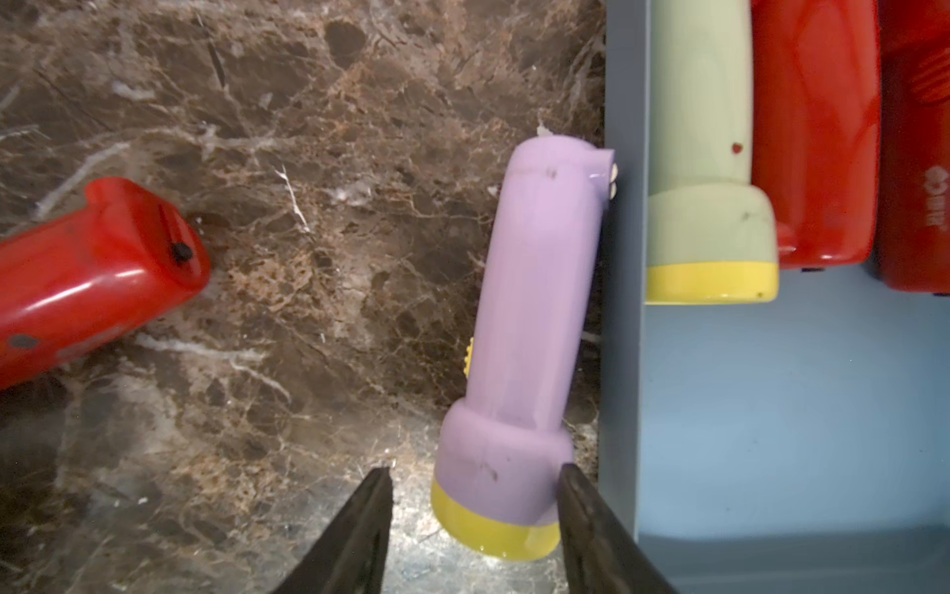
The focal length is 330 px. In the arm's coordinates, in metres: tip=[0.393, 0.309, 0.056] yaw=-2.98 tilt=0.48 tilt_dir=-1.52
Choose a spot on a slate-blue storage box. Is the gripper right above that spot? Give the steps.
Slate-blue storage box: at (622, 308)
Where the gripper would land: (474, 484)
Gap right in the image ≈ 0.050 m
Gap up in the image ≈ 0.048 m
Image right, in the arm's axes = (cos(yaw), sin(yaw)) = (cos(-2.98), sin(-2.98)) = (-0.987, -0.161)
Image up, in the arm's axes = (-sin(yaw), cos(yaw)) = (0.161, -0.987)
Move = gap right · image right + gap up · image up = 0.050 · (-0.987, -0.161) + 0.048 · (0.161, -0.987) = (-0.042, -0.055) m
New position = tip + move = (0.393, 0.309) + (-0.042, -0.055) = (0.351, 0.254) m
Distance to move = √((-0.042)² + (-0.055)²) = 0.069 m
Lined up (within 0.02 m)? 0.069 ≥ 0.02, so no
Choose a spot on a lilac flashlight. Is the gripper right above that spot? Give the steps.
Lilac flashlight: at (535, 318)
Where the gripper would land: (474, 484)
Gap right in the image ≈ 0.019 m
Gap up in the image ≈ 0.044 m
Image right, in the arm's axes = (cos(yaw), sin(yaw)) = (cos(-2.98), sin(-2.98)) = (-0.987, -0.161)
Image up, in the arm's axes = (-sin(yaw), cos(yaw)) = (0.161, -0.987)
Move = gap right · image right + gap up · image up = 0.019 · (-0.987, -0.161) + 0.044 · (0.161, -0.987) = (-0.012, -0.046) m
New position = tip + move = (0.393, 0.309) + (-0.012, -0.046) = (0.381, 0.263) m
Distance to move = √((-0.012)² + (-0.046)²) = 0.048 m
Lined up (within 0.02 m)? 0.048 ≥ 0.02, so no
